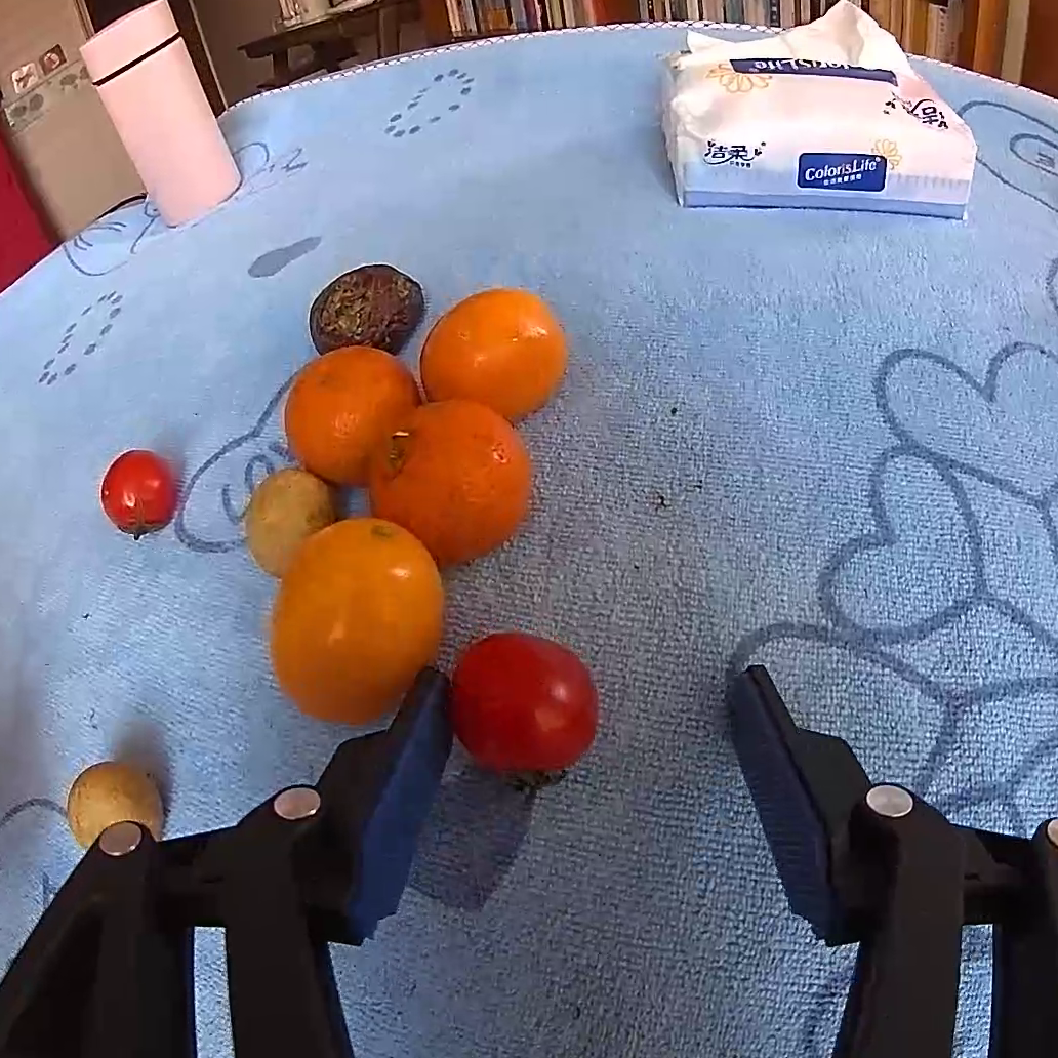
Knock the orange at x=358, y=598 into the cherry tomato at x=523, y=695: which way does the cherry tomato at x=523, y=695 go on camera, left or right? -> right
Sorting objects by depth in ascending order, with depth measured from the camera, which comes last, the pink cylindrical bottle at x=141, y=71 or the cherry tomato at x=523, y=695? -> the pink cylindrical bottle
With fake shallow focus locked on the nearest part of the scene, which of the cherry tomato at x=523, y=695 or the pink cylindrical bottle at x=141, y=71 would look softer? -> the pink cylindrical bottle
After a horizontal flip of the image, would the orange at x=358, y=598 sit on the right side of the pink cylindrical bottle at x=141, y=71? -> no
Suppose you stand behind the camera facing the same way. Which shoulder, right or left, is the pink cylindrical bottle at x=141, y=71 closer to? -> left
